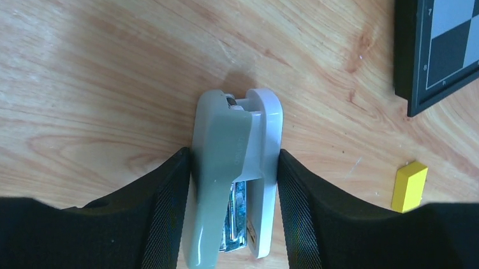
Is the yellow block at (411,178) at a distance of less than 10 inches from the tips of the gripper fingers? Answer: yes
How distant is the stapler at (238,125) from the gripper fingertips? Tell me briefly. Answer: The gap from the gripper tips to the stapler at (238,125) is around 1.2 inches.
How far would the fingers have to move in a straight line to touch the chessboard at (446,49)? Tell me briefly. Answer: Measured from the fingertips, the chessboard at (446,49) is 6.1 inches away.
